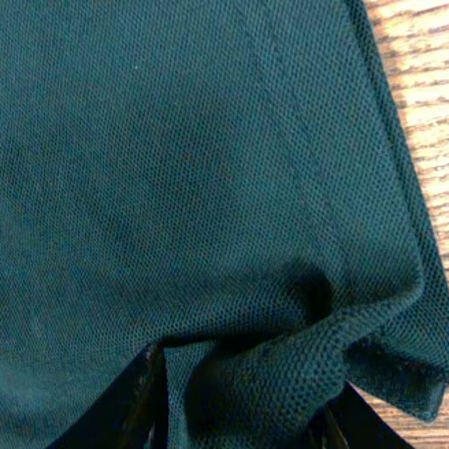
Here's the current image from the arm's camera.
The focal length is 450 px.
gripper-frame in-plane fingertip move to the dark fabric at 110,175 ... Left: 3.1 cm and up: 3.2 cm.
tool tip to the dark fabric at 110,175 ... 5.2 cm.
